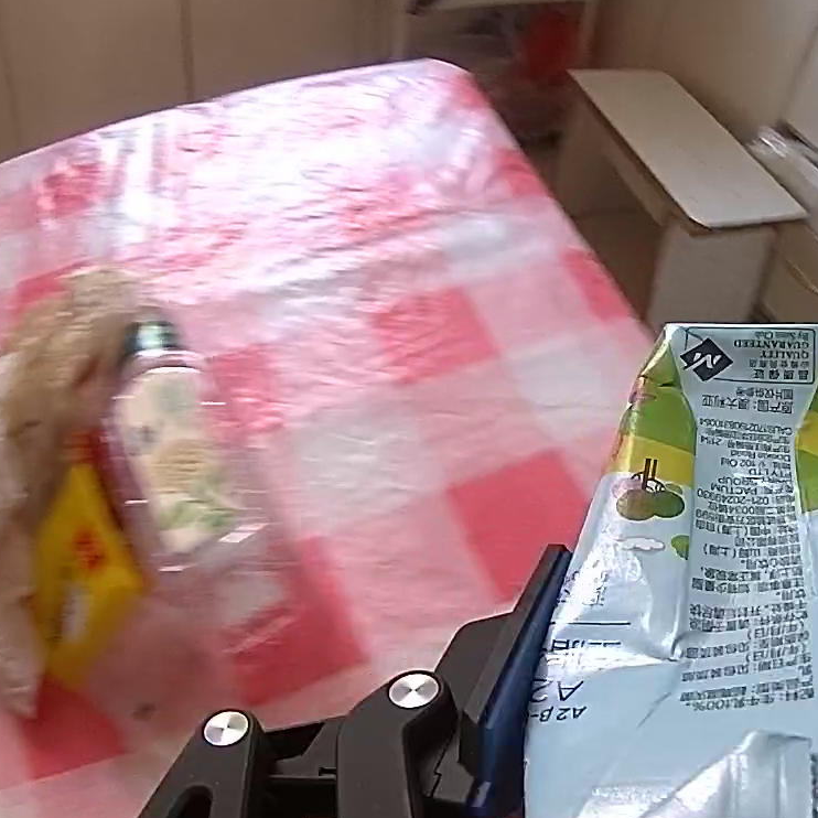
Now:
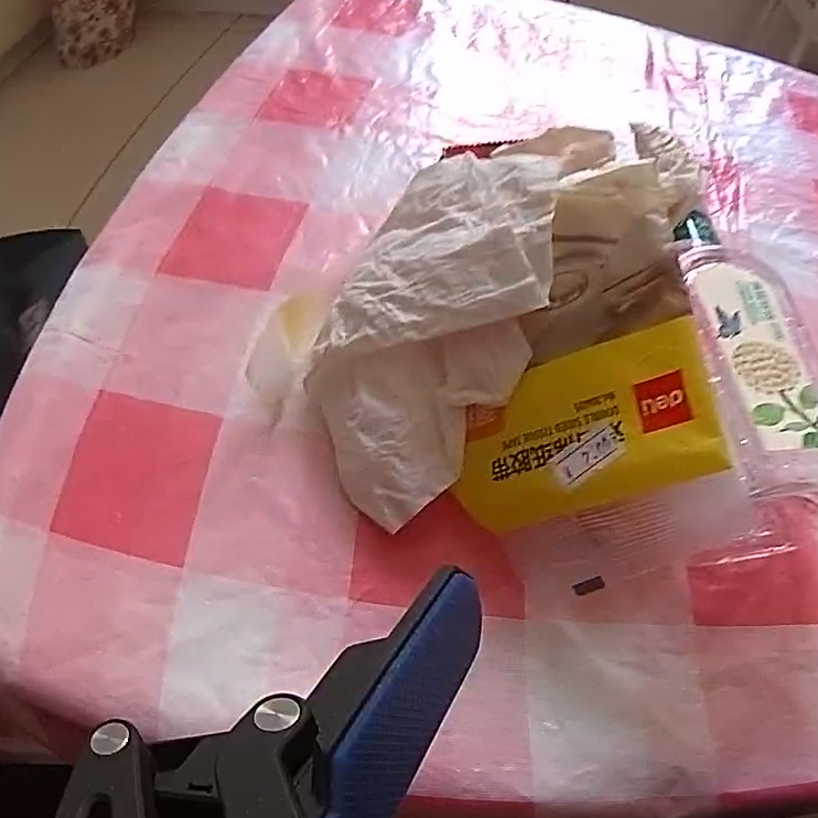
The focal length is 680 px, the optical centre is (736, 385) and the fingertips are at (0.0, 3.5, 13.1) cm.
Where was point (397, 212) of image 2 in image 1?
out of view
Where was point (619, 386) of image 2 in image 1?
[69, 548]
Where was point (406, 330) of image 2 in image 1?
out of view
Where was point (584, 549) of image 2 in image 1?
[119, 683]
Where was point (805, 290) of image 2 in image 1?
[308, 318]
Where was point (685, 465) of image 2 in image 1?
[118, 597]
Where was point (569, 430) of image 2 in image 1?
[65, 596]
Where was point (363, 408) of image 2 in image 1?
out of view
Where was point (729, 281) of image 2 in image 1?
[155, 390]
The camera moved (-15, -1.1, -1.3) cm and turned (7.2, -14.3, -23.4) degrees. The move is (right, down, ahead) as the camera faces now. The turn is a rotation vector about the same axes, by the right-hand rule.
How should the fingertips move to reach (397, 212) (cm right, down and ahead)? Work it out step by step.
Same point in image 1: out of view, so can't triangulate
Depth by eye ≈ 22.0 cm
Right of the camera ≈ -12.4 cm
Down from the camera ≈ -6.3 cm
From the fingertips = (right, down, depth) - fingertips = (-12.4, -6.3, 22.0) - (0.0, 3.5, 13.1) = (-12.4, -9.8, 8.9) cm
Is that point where the fingertips would close? no
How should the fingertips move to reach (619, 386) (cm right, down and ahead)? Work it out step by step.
Same point in image 1: (69, 548)
Lens distortion: too large to triangulate
Depth by eye ≈ 19.4 cm
Right of the camera = (x - centre x) × depth / focal length = (619 - 736) × 19.4 / 680 = -3.3 cm
Down from the camera = (y - centre y) × depth / focal length = (386 - 385) × 19.4 / 680 = 0.0 cm
From the fingertips = (right, down, depth) - fingertips = (-3.3, 0.0, 19.4) - (0.0, 3.5, 13.1) = (-3.3, -3.5, 6.3) cm
Is that point where the fingertips would close? no
